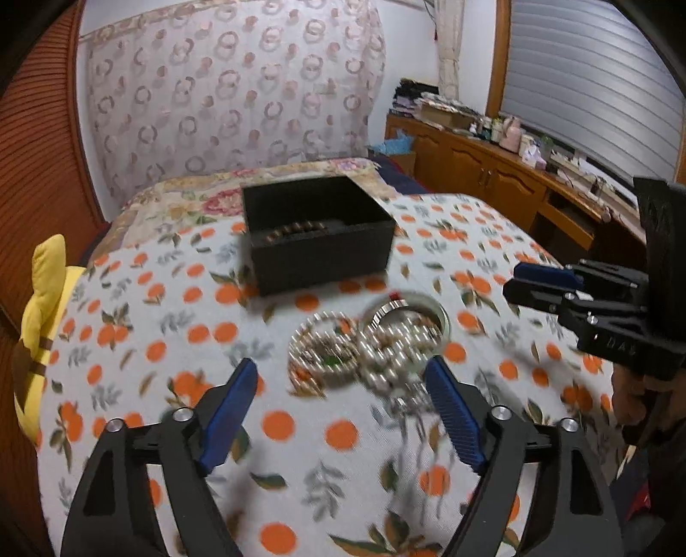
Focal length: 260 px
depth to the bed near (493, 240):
334 millimeters
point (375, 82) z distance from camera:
1625 millimeters
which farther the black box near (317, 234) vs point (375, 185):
point (375, 185)
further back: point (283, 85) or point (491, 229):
point (283, 85)
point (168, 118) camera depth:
1253 millimeters
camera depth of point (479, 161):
1278 millimeters
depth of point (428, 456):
138 millimeters
